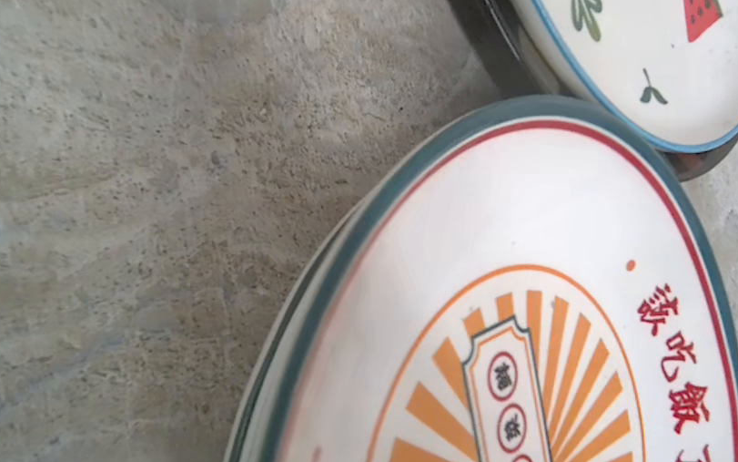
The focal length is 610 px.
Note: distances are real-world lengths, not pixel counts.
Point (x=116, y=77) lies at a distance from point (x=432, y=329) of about 9.2 cm.
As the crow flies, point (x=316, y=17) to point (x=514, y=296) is 9.1 cm.
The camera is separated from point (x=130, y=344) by 13.0 cm.
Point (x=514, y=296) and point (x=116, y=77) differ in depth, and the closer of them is point (x=116, y=77).
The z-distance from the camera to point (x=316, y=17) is 16.3 cm.
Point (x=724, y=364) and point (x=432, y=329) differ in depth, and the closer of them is point (x=432, y=329).
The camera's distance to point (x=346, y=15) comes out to 16.9 cm.
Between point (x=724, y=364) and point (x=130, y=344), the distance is 19.9 cm.
